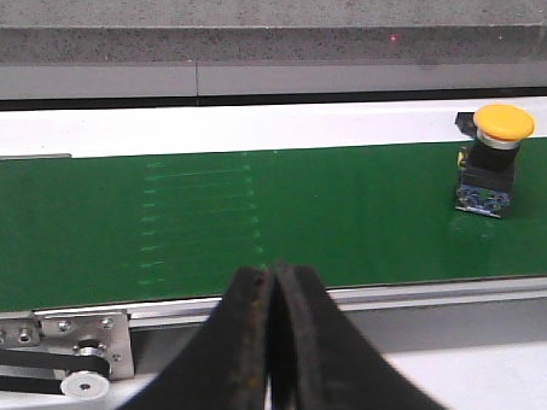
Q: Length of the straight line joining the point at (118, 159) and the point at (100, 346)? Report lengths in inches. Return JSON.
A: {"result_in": 6.0}
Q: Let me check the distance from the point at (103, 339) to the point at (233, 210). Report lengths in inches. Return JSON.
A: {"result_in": 4.8}
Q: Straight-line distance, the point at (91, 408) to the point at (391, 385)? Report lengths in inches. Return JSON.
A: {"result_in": 13.7}
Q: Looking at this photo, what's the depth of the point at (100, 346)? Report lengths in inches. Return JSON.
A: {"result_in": 14.6}
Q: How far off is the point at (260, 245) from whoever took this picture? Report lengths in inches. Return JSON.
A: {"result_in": 15.7}
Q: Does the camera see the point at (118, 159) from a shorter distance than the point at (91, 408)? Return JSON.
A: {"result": false}
